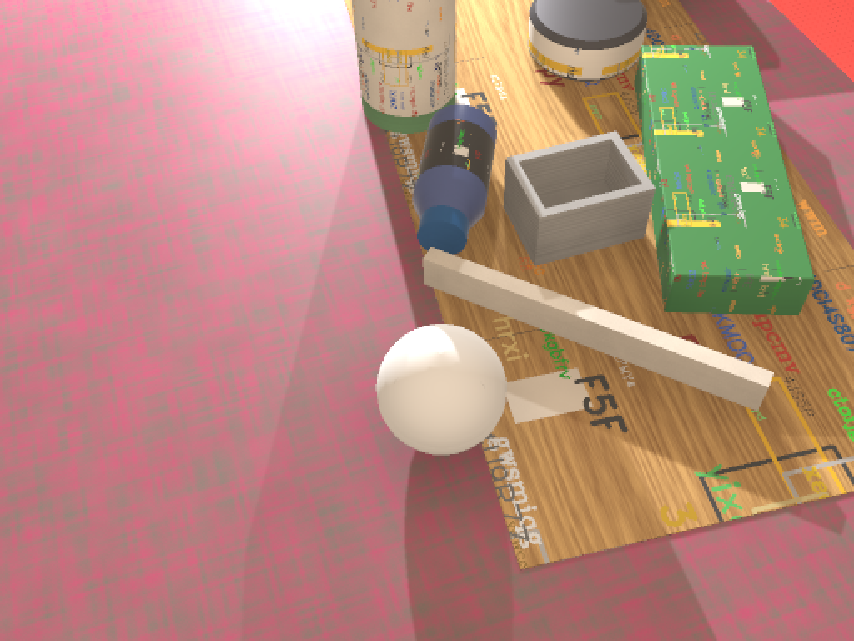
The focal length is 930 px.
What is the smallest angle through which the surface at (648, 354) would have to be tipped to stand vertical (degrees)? 0 degrees
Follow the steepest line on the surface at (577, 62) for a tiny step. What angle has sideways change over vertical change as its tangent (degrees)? 0 degrees
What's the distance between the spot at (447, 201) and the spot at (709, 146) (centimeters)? 17.2 cm
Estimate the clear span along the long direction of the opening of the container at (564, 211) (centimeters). 6.2 cm
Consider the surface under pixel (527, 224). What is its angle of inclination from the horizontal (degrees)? 90 degrees
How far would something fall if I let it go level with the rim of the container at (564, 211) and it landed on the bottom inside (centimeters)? 3.6 cm
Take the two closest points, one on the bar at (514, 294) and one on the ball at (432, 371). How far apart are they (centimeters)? 5.0 cm
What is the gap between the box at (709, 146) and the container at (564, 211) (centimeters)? 0.6 cm
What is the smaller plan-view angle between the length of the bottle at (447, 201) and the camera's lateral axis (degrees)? 81 degrees
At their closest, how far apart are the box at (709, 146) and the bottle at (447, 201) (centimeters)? 10.0 cm
